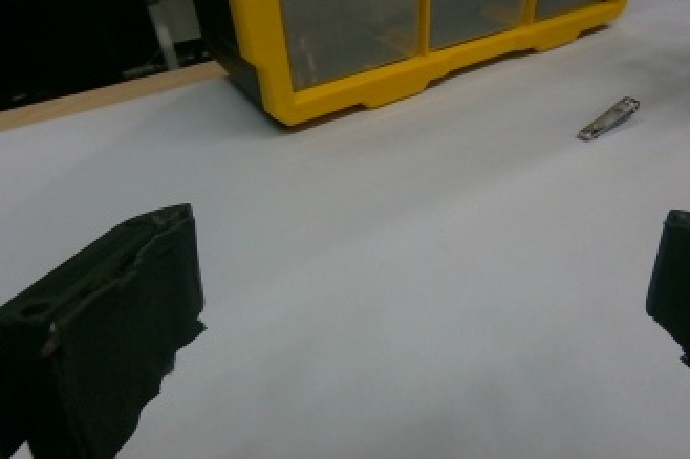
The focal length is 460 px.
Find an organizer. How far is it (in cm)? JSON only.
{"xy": [336, 32], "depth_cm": 31.2}
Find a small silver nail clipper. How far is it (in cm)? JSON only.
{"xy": [621, 112], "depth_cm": 31.7}
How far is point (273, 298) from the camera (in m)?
0.208
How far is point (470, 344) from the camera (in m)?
0.188
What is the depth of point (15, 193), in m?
0.274
